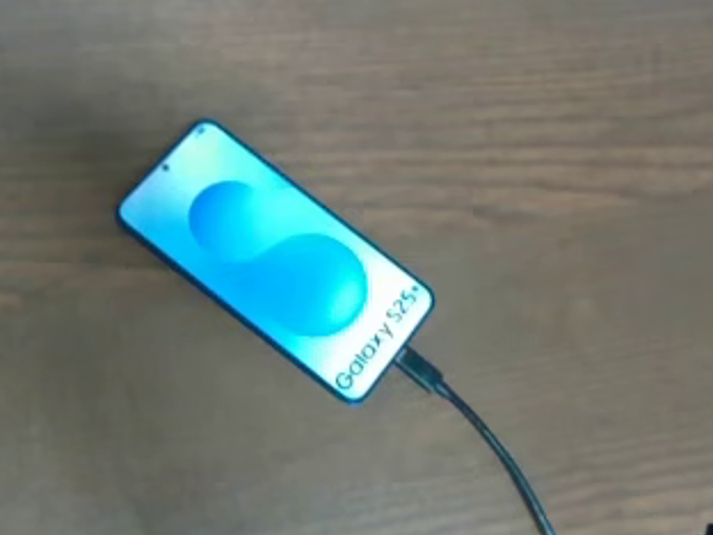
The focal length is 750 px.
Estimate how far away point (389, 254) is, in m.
0.397
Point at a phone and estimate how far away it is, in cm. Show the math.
Pixel: (222, 216)
Edges: (156, 165), (397, 352)
Size in the image = √((397 - 156)² + (352 - 165)²) = 305 px
Physical size ≈ 15.5 cm
Depth = focal length · physical size / size in the image = 750 · 15.5 / 305 = 38.1 cm
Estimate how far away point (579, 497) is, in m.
0.375
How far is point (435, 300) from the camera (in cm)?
39.4
